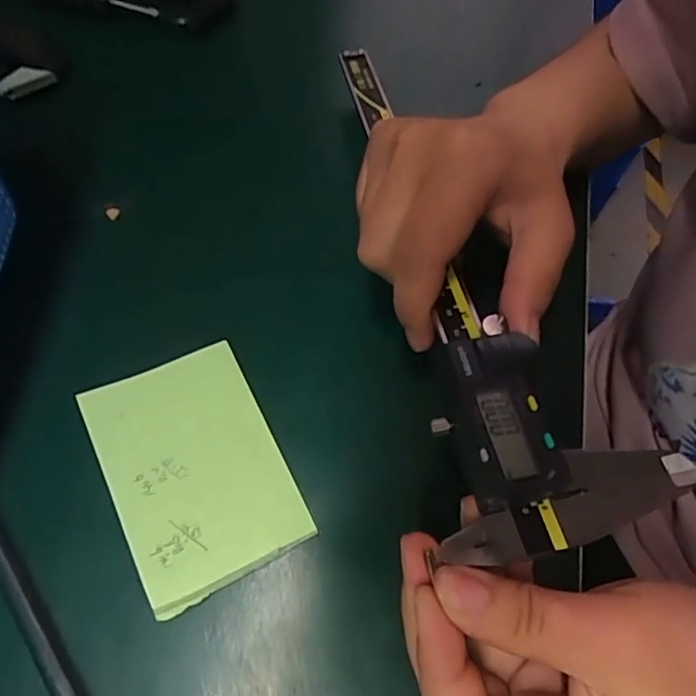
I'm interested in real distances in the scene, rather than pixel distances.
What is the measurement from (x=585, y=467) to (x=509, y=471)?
0.03 metres

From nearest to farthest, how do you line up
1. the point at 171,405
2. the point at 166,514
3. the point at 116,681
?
the point at 116,681 < the point at 166,514 < the point at 171,405

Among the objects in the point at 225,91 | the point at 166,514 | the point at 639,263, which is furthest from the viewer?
the point at 639,263

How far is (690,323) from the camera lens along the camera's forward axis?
0.23 meters

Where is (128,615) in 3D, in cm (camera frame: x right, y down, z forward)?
(-8.0, 9.8, 20.5)

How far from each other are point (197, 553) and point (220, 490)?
0.03 meters

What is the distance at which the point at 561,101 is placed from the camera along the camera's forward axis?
0.874ft

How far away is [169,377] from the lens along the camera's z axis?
0.25 meters

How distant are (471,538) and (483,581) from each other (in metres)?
0.01

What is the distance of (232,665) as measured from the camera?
199 mm

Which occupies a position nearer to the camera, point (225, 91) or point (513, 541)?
point (513, 541)

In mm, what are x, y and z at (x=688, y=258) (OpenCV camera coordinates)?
(141, -37, 229)

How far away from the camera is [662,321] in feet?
0.81

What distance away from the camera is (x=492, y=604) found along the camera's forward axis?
153 millimetres

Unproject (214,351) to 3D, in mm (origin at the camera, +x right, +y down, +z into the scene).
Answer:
(-59, 2, 257)

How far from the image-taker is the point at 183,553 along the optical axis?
0.705ft

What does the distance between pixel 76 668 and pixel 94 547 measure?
41 mm

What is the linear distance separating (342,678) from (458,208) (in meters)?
0.17

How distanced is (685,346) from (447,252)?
0.11 m

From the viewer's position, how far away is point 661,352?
247 mm

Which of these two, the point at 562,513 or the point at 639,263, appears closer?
the point at 562,513

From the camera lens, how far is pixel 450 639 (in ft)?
0.49

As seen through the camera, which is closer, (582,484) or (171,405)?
(582,484)
